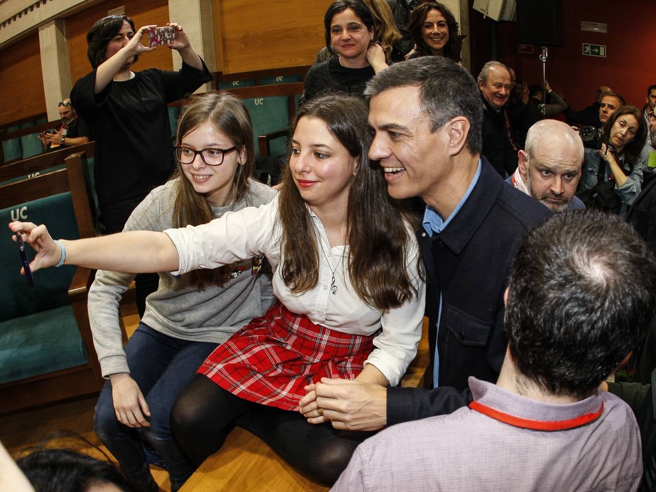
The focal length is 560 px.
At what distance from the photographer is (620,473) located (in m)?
0.91

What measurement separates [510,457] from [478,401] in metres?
0.09

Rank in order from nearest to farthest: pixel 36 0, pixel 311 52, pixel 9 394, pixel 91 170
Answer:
pixel 9 394
pixel 91 170
pixel 311 52
pixel 36 0

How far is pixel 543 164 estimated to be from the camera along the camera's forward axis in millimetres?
2318

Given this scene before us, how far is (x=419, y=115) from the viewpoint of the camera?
4.58ft

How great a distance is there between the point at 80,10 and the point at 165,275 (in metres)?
7.15

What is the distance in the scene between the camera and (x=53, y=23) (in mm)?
7921

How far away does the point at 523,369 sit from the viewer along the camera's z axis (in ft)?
2.74

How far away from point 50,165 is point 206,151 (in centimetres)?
156

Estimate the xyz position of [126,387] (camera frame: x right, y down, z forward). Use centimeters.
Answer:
(-58, 41, 163)

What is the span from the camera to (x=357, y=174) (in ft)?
5.18

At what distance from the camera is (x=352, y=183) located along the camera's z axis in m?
1.58

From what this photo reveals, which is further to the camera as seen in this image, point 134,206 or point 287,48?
point 287,48

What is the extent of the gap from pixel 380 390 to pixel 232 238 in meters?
0.56

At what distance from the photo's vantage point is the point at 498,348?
1.35m

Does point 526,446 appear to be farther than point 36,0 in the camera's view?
No

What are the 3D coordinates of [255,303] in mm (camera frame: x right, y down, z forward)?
(-245, 194, 1885)

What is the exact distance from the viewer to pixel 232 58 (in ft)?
20.0

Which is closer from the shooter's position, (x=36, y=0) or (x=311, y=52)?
(x=311, y=52)

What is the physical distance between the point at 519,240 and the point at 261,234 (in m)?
0.69

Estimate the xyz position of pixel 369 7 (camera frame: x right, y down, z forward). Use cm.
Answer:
(20, -114, 266)

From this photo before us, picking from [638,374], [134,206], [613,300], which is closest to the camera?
[613,300]

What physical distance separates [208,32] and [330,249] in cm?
510
